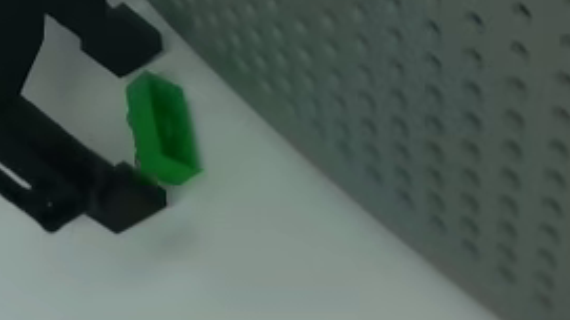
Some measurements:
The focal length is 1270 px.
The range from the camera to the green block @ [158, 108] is 37.0 centimeters.
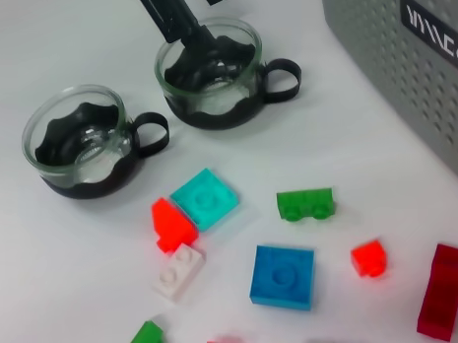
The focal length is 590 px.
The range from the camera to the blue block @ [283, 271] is 33.2 centimeters.
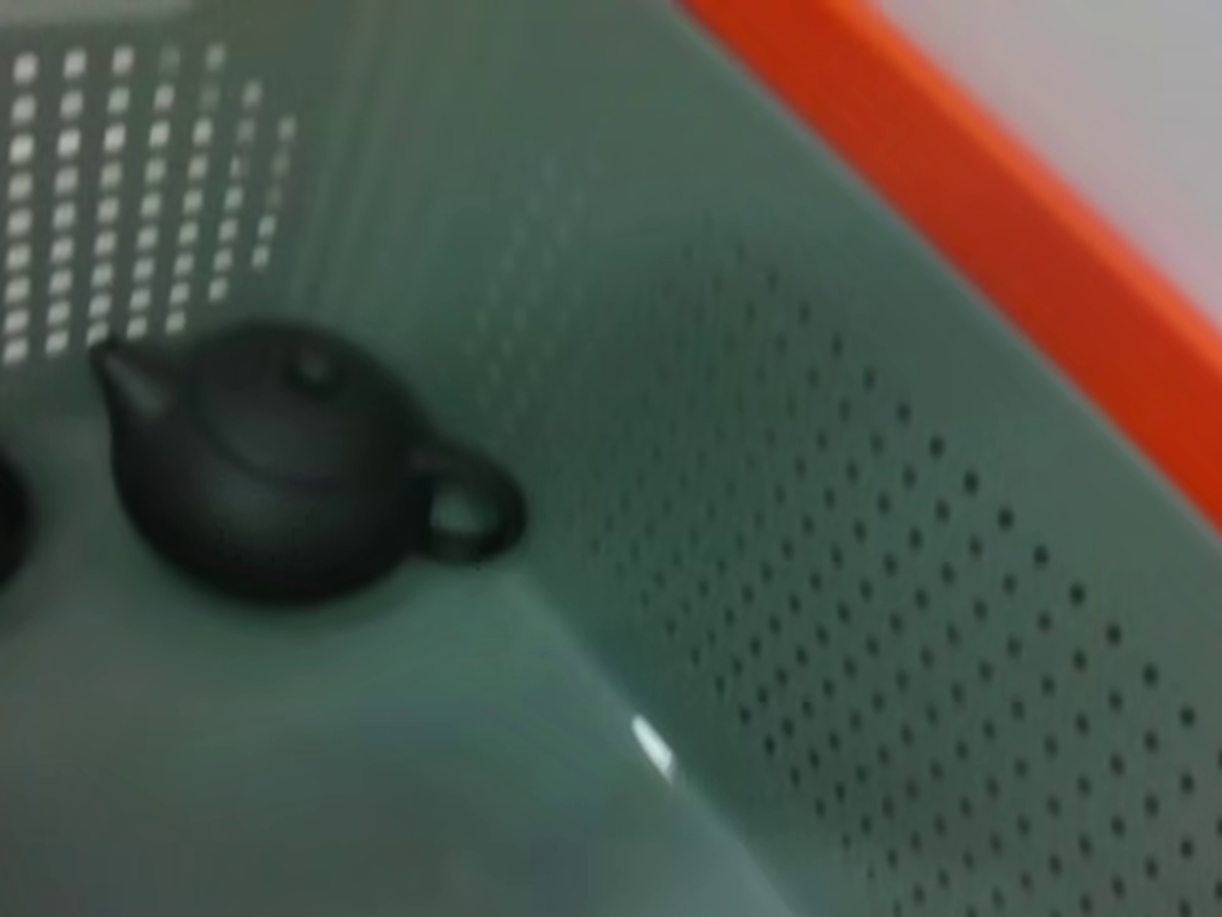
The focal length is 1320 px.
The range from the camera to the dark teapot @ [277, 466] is 32.5 centimeters.
